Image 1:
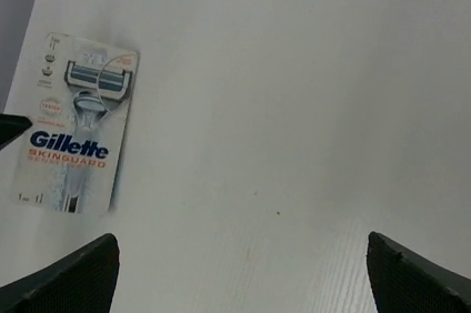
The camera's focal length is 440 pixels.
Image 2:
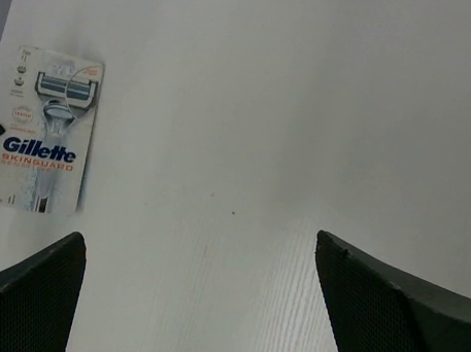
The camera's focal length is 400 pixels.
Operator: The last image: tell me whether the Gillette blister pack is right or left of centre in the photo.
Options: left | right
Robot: left
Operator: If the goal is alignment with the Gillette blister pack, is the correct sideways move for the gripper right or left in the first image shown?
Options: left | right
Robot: left
